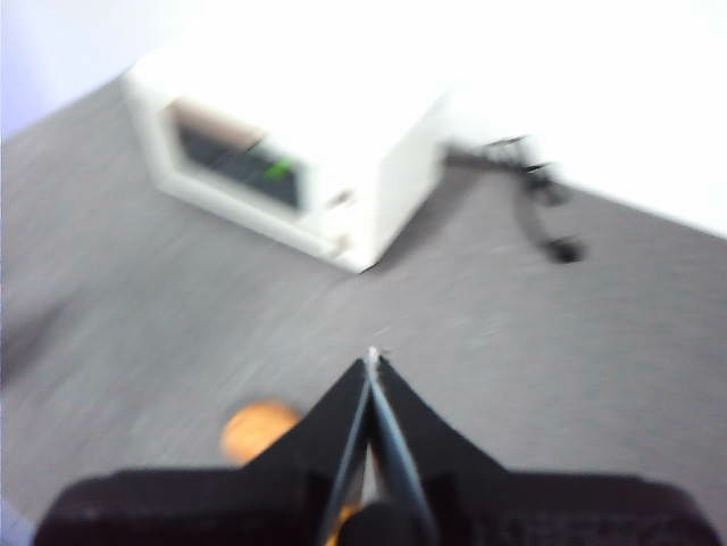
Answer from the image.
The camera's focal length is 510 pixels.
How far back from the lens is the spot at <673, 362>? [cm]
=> 63.1 cm.
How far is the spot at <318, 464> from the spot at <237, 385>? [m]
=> 0.541 m.
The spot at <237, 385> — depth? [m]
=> 0.590 m.
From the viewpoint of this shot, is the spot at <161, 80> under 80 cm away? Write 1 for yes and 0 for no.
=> 1
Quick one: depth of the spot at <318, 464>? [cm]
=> 7.9 cm.
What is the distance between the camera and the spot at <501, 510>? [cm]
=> 5.3 cm.
